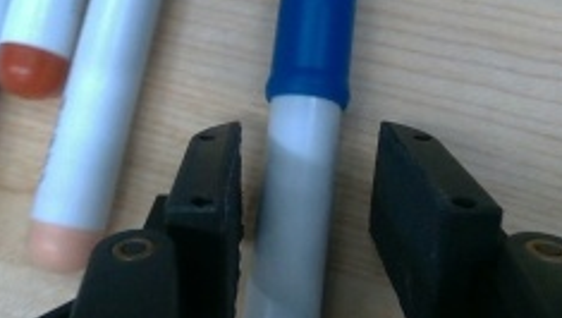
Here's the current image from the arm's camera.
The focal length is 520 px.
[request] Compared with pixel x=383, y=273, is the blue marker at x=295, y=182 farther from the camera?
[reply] no
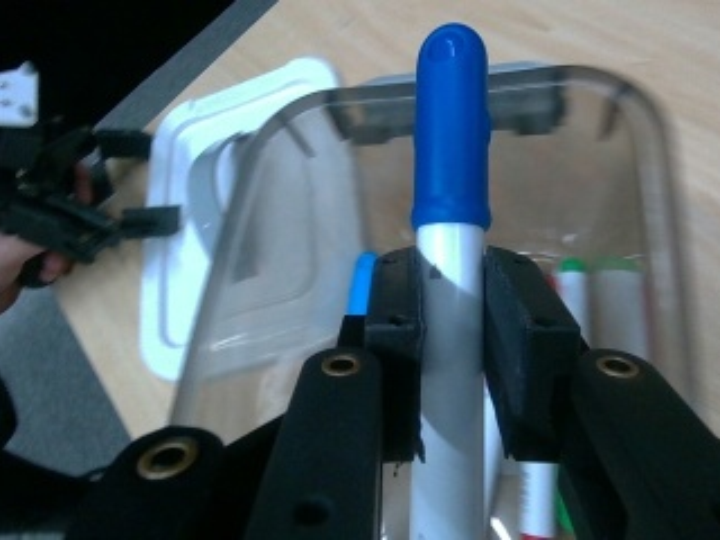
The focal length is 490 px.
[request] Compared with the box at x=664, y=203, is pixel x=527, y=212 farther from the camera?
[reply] yes
